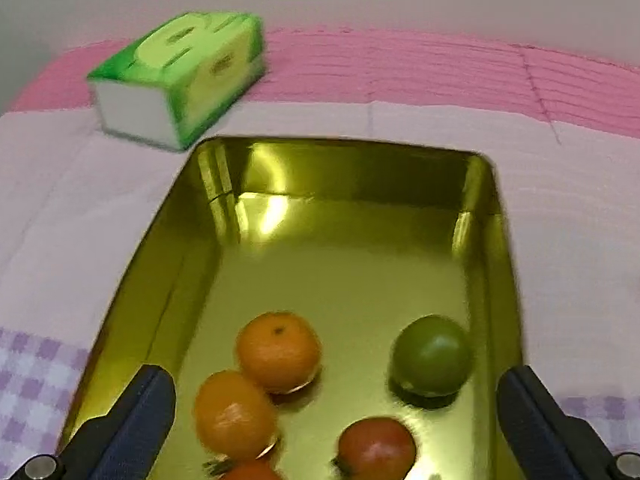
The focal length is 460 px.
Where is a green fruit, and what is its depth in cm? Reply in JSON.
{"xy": [429, 356], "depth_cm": 19.1}
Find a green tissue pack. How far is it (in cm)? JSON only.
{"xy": [178, 78], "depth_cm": 30.4}
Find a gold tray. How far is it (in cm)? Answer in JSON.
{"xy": [339, 247], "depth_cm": 26.9}
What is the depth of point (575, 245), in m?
0.267
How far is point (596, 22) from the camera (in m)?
0.408
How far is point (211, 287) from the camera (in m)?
0.252
